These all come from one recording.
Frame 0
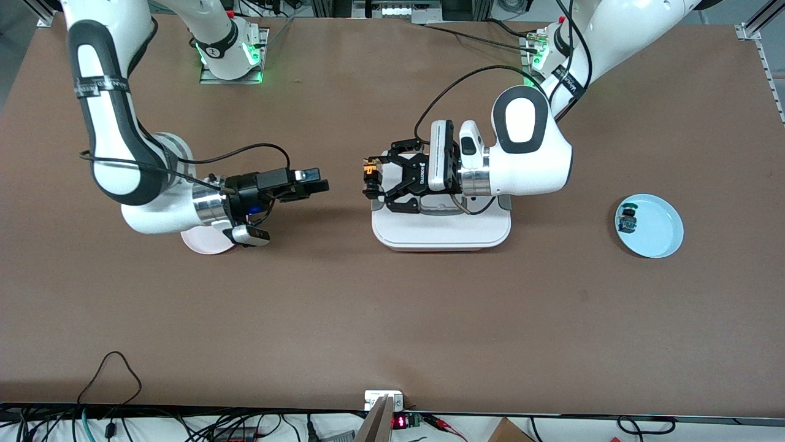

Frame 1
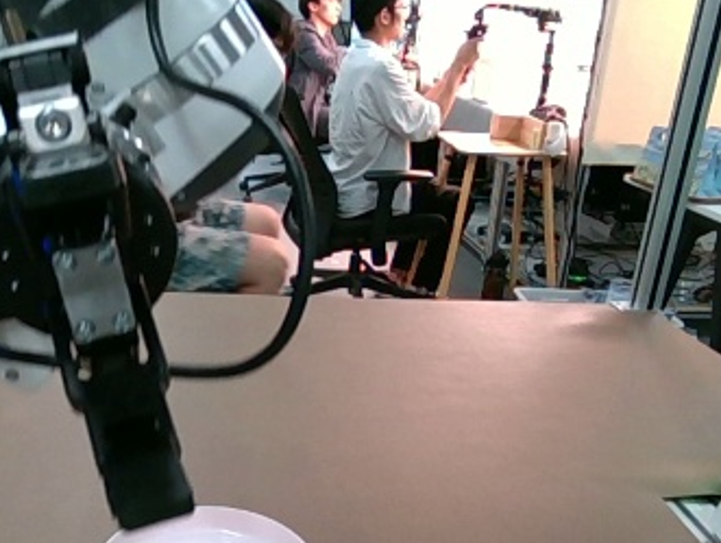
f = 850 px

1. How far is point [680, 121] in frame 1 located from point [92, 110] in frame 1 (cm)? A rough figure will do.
129 centimetres
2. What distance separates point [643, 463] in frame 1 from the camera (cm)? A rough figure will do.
96 centimetres
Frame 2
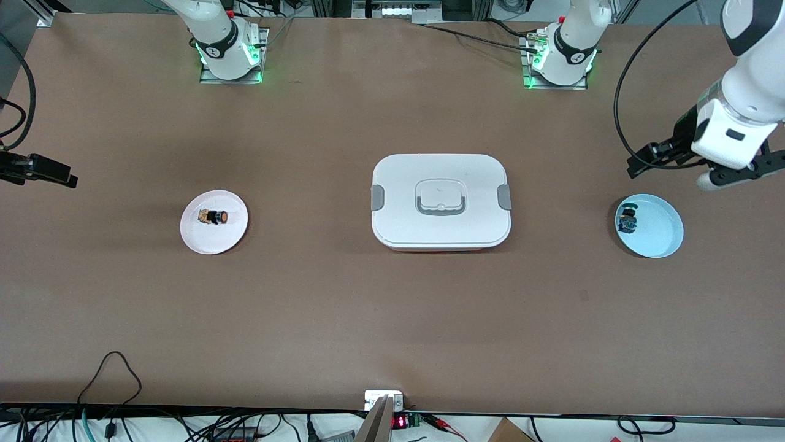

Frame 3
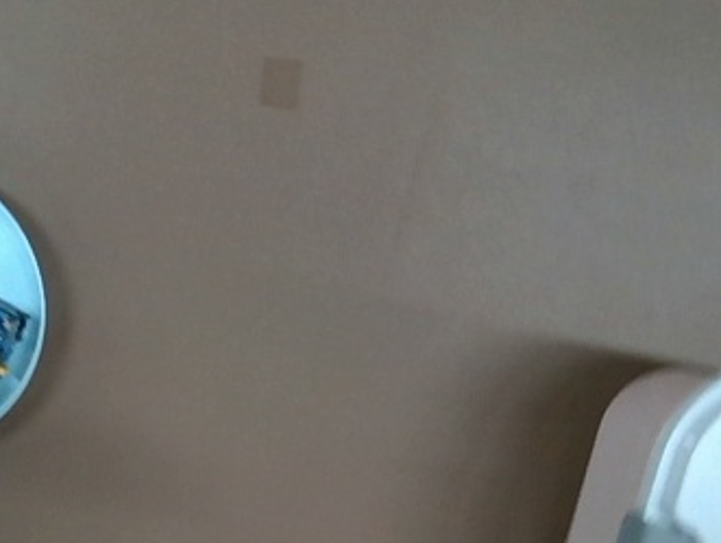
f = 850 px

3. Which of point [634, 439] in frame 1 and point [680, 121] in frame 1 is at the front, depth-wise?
point [634, 439] in frame 1
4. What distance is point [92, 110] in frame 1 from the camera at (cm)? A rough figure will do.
28 centimetres
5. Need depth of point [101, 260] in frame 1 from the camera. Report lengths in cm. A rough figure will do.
26 centimetres
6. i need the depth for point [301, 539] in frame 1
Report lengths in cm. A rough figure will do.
72 centimetres
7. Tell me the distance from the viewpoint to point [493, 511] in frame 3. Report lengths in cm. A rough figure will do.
55 centimetres
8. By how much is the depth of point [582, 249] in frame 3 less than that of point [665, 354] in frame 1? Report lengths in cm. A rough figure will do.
75 centimetres
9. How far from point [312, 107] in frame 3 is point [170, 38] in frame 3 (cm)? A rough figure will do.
10 centimetres
